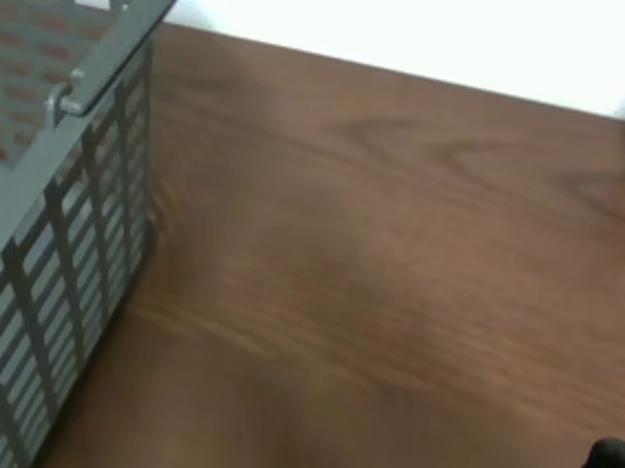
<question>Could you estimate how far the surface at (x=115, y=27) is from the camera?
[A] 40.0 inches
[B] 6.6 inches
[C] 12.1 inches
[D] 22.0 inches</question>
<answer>C</answer>
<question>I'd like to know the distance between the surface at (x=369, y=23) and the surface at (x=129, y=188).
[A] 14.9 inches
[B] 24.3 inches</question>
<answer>A</answer>
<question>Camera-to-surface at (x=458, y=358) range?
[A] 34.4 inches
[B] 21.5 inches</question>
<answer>B</answer>
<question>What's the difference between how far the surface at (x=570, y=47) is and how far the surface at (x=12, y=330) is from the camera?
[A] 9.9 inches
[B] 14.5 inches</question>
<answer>B</answer>
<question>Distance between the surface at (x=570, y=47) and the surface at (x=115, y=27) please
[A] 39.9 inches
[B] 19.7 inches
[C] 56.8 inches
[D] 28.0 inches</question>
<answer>B</answer>
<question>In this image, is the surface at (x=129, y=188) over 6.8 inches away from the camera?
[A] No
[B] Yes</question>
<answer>B</answer>
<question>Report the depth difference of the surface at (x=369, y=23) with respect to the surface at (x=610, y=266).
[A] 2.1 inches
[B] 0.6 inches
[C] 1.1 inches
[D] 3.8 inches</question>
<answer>D</answer>
